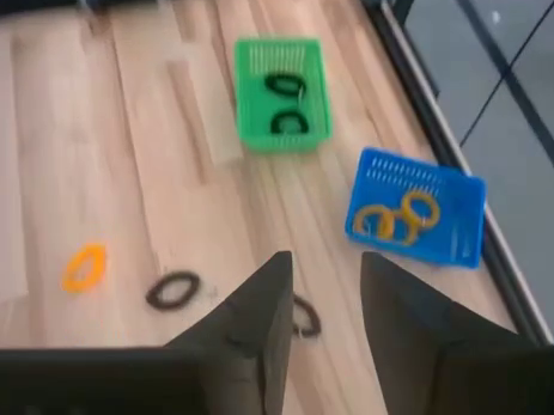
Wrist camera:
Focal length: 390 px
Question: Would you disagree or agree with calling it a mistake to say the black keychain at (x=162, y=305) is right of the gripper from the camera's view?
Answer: agree

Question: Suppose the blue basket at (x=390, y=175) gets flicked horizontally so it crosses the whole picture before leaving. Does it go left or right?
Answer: left

